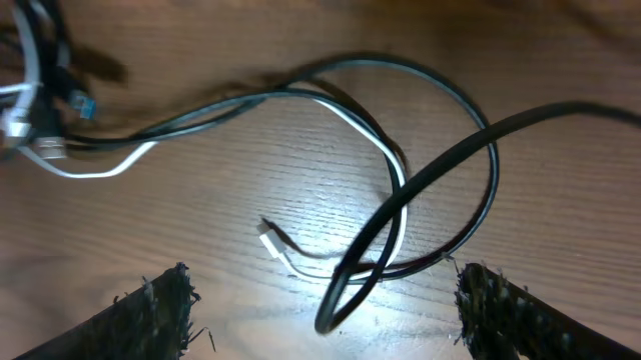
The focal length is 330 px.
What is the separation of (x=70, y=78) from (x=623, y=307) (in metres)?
0.353

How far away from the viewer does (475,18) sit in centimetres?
15.9

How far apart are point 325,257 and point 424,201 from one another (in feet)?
0.235

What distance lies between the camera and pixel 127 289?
0.253 metres

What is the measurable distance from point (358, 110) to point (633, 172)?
142 millimetres

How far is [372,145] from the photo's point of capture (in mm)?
185

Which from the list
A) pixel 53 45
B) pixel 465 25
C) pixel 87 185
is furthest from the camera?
pixel 87 185

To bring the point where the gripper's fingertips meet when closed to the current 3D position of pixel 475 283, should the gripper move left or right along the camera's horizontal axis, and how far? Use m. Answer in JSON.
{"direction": "right", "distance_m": 0.043}

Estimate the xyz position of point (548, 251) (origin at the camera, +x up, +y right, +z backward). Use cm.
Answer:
(-4.1, 12.9, -18.0)

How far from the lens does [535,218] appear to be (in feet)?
0.580

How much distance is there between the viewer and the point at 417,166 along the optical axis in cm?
18.3

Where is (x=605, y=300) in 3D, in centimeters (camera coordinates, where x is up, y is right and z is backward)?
(-6.8, 16.1, -18.0)

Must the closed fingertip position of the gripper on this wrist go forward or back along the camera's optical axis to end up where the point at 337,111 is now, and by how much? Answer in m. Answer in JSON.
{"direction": "forward", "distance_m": 0.088}

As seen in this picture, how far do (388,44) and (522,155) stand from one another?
3.62 inches

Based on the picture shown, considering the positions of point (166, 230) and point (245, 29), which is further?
point (166, 230)

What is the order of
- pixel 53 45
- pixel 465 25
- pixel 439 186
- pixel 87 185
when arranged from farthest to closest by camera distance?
pixel 87 185 → pixel 53 45 → pixel 439 186 → pixel 465 25

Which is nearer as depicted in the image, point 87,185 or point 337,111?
point 337,111

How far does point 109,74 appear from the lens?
209 mm

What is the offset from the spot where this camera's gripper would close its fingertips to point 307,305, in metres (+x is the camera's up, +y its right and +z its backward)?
(-0.052, -0.006, -0.127)

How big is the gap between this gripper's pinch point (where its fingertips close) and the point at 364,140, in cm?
11.0

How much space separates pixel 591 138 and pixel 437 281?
0.111 m

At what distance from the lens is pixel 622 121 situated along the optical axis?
157 millimetres

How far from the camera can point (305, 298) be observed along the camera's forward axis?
22.0 centimetres

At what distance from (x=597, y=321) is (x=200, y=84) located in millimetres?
270

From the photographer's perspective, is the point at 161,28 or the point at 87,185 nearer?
the point at 161,28

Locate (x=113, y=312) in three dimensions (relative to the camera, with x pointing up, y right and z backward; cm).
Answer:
(-3.0, -4.6, -7.2)

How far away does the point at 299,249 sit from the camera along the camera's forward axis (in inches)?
8.35
